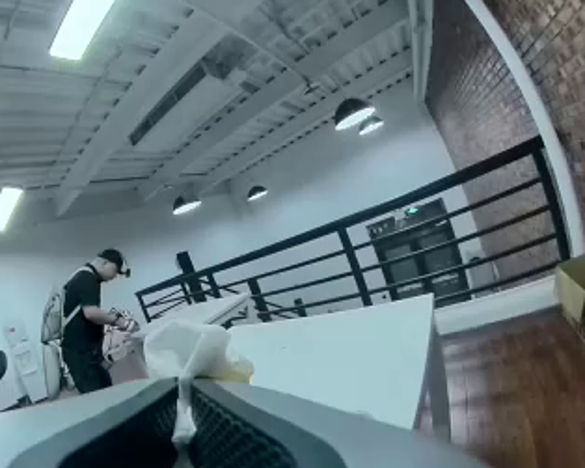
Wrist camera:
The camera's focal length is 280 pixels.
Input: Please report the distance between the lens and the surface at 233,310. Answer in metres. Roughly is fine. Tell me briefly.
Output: The depth is 1.6 m.
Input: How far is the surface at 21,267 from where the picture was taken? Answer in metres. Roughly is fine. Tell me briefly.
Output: Somewhere near 2.6 m.
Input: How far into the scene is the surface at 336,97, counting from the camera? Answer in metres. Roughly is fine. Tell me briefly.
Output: Around 4.6 m.
